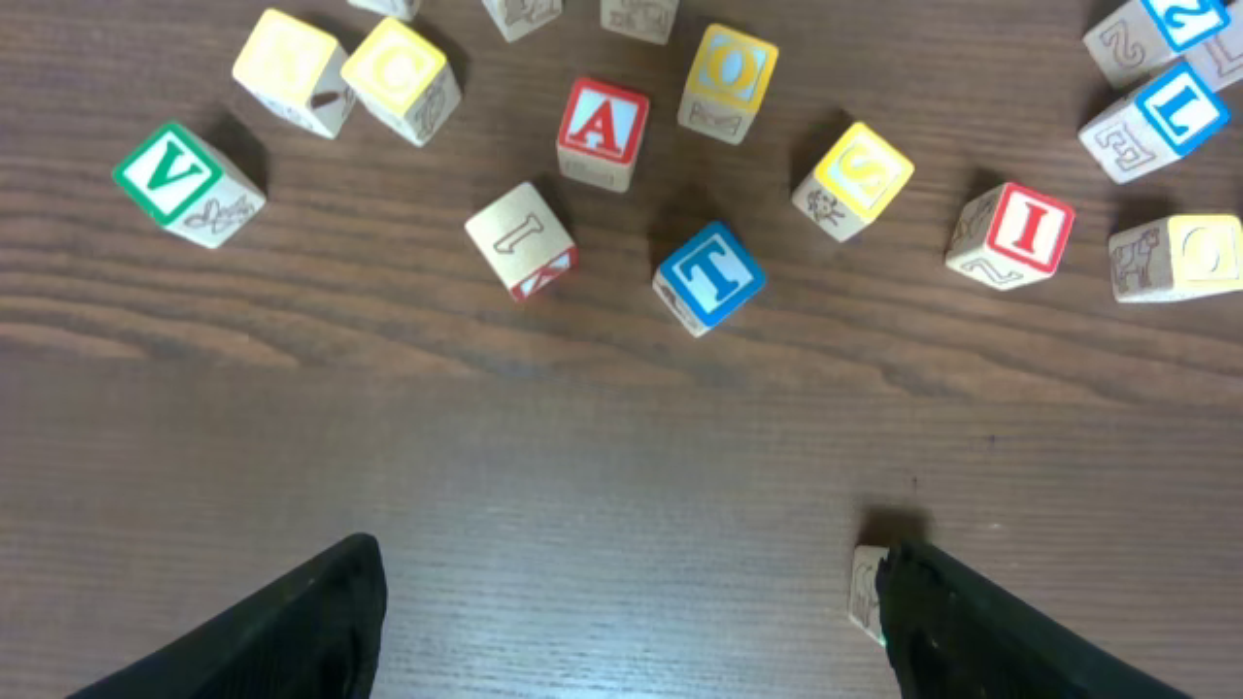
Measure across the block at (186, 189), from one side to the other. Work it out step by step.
Physical size ≈ 3.4 cm
Opposite edges: (155, 221), (222, 154)
Apparent size = √((222 - 155)² + (221 - 154)²) = 95 px
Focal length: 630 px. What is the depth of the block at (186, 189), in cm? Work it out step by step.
Distance = focal length · physical size / apparent size = 630 · 3.4 / 95 = 22.5 cm
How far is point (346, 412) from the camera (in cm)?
25.2
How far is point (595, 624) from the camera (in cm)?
24.9
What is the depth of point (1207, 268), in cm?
24.4
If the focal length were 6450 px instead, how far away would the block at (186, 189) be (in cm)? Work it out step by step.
Distance = focal length · physical size / apparent size = 6450 · 3.4 / 95 = 230.8 cm
